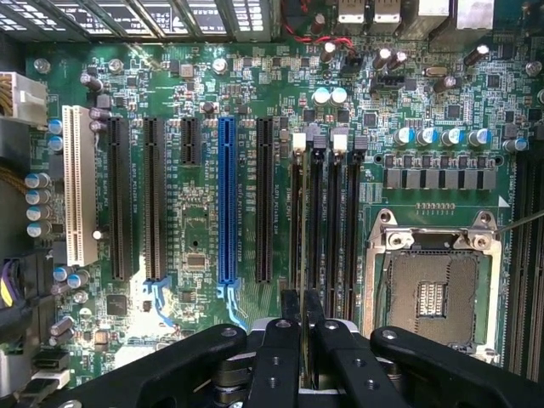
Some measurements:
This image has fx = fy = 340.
camera range to point (274, 38): 178 mm
camera range to point (252, 85): 183 mm
camera range to point (76, 85): 184 mm
camera range to point (251, 67): 182 mm
camera range to point (199, 313): 193 mm
